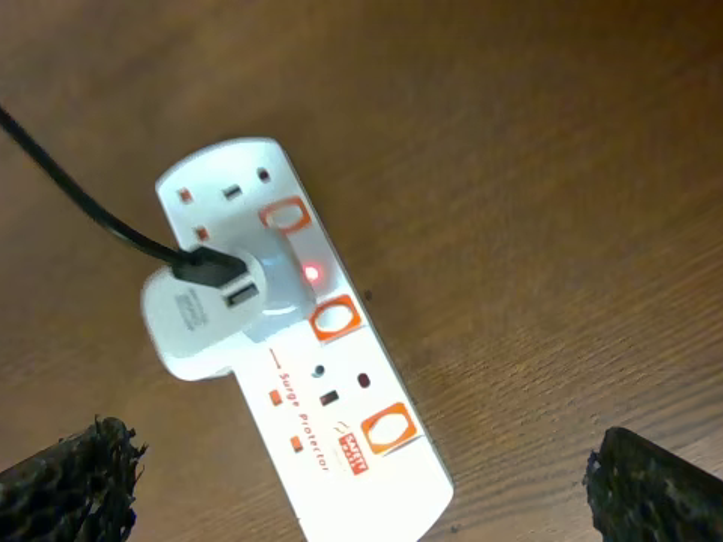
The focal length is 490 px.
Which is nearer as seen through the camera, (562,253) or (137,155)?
(562,253)

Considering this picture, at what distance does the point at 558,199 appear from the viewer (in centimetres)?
24.3

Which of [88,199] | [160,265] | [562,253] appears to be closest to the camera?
[88,199]

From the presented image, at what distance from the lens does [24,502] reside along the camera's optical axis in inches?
2.64

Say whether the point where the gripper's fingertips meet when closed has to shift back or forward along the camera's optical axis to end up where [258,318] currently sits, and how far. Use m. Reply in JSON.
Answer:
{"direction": "forward", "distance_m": 0.100}

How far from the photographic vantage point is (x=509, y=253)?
0.242 metres

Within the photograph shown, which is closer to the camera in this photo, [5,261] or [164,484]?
[164,484]

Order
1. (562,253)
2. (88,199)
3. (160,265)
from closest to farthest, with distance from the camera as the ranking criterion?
(88,199) → (562,253) → (160,265)

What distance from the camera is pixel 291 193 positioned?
241 millimetres

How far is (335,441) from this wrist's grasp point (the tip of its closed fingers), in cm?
12.7

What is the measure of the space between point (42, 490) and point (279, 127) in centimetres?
23.3

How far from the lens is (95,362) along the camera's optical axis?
0.268 meters

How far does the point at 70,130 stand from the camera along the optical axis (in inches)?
11.72

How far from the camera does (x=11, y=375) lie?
275 mm

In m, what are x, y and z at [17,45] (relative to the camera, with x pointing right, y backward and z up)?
(-0.222, -0.315, 0.146)

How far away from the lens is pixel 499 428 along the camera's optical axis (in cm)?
22.9

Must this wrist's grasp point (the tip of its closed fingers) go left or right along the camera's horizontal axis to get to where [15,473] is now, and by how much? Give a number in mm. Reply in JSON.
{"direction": "left", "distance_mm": 50}

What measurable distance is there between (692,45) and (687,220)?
9.4 centimetres

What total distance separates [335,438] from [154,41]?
0.259 m

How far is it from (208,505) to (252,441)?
0.038 metres

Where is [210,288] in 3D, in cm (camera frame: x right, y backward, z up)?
(-6.1, -20.0, -0.7)

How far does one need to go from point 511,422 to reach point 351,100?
7.38 inches

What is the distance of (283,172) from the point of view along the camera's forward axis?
0.244 m

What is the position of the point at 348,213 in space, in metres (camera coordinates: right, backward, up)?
(-0.006, -0.258, 0.031)

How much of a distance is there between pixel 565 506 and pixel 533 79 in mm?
212

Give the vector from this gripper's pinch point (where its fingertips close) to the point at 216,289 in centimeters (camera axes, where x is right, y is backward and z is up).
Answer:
(-6.0, -10.4, 2.7)

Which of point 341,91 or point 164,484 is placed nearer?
point 164,484
